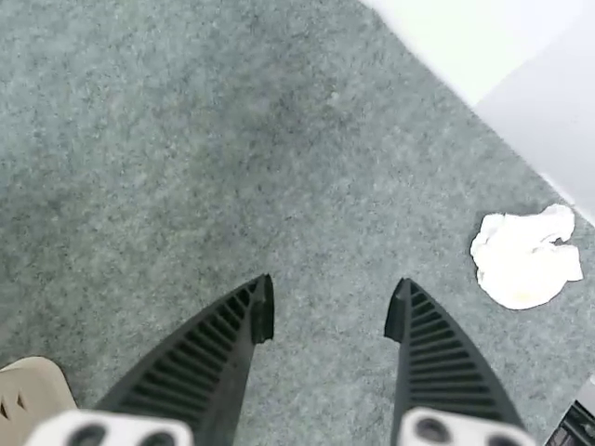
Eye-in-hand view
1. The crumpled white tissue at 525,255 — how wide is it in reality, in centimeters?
7.4
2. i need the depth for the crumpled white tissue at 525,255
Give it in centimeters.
29.3
